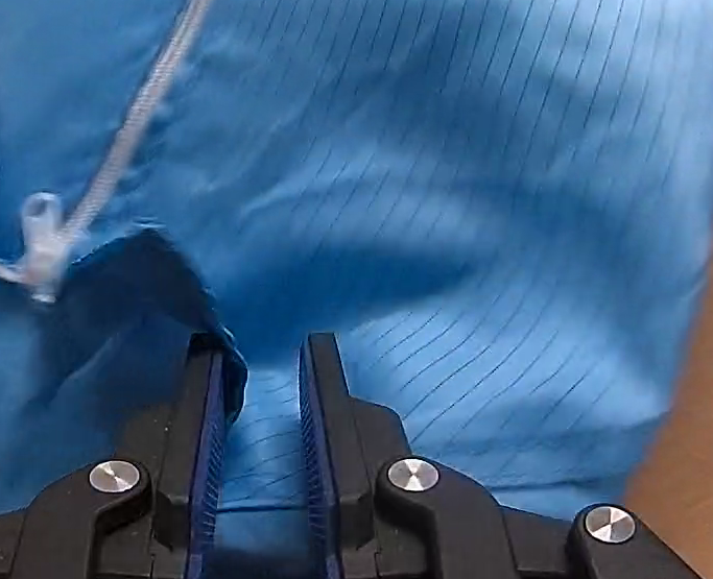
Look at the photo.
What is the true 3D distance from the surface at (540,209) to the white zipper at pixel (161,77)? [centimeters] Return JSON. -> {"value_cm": 10.8}
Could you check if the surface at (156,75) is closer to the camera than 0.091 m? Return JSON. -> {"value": false}
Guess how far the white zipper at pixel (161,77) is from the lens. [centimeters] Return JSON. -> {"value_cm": 16.7}
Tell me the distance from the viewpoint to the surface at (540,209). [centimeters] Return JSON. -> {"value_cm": 13.3}
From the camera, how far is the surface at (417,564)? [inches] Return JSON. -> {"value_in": 2.9}
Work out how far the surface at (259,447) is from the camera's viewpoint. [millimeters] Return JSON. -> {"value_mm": 119}
